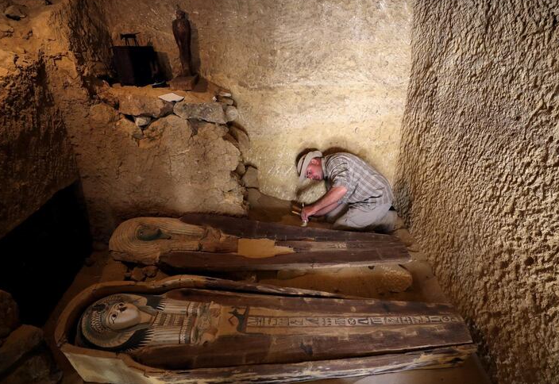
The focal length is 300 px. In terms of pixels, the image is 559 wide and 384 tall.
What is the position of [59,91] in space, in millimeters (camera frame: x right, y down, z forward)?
(-1941, -889, 2701)

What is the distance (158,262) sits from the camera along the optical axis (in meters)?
2.76

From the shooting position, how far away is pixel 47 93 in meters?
2.64

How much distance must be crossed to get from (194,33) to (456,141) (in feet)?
9.90

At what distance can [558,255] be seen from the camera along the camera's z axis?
65.0 inches

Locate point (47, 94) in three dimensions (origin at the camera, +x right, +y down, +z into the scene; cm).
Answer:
(-200, -85, 264)

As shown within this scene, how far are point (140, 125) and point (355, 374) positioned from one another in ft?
9.60

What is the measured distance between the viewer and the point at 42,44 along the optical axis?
259cm

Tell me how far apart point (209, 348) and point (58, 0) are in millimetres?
3376

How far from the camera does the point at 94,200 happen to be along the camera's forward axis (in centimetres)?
318

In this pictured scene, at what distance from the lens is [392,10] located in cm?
322

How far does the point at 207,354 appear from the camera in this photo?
202 cm

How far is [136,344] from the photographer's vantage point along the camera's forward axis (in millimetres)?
2001

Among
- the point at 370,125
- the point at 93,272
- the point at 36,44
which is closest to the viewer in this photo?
the point at 36,44

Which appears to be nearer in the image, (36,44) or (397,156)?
(36,44)

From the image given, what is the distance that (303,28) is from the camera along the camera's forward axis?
329cm

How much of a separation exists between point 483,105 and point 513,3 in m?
0.66

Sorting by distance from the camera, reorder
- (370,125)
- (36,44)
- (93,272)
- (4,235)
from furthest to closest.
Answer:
(370,125), (93,272), (36,44), (4,235)

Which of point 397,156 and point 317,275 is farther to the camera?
point 397,156

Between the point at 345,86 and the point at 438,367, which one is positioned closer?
the point at 438,367

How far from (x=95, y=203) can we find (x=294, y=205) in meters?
2.33

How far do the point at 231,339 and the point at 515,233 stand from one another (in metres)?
2.06

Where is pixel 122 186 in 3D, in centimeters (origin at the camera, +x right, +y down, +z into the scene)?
(-163, -6, 315)
